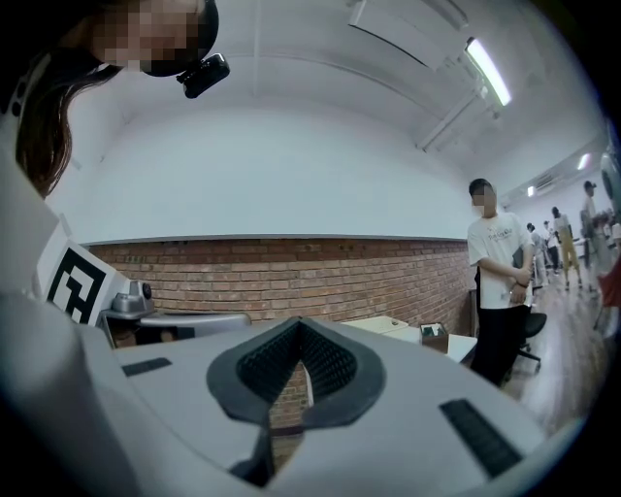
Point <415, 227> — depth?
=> Point <415, 227> sits about 105.1 cm away.
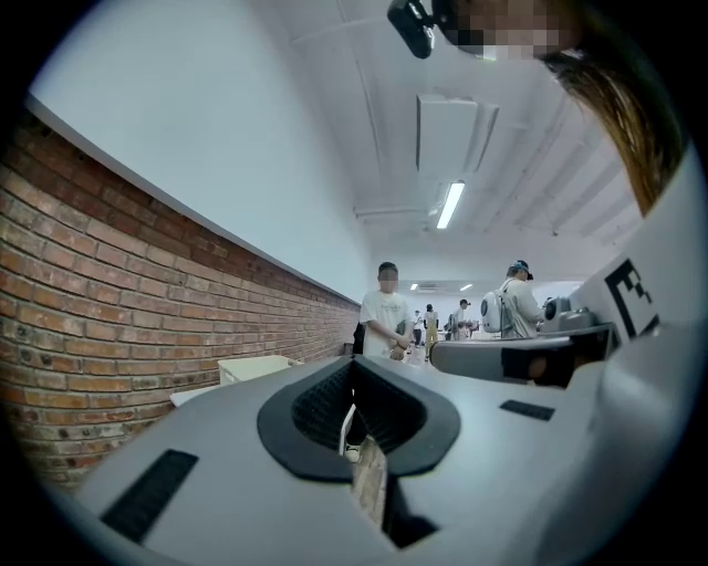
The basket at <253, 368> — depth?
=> The basket at <253, 368> sits about 67.2 cm away.
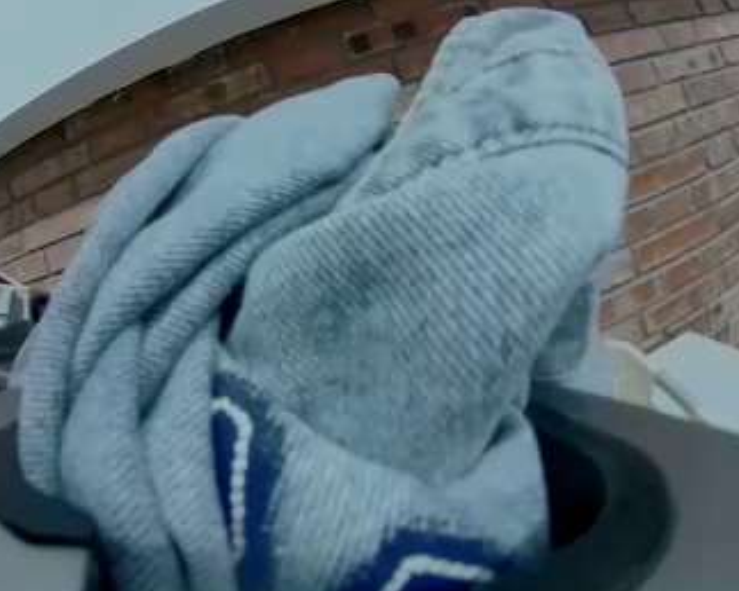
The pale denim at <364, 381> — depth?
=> The pale denim at <364, 381> sits about 6.9 cm away.
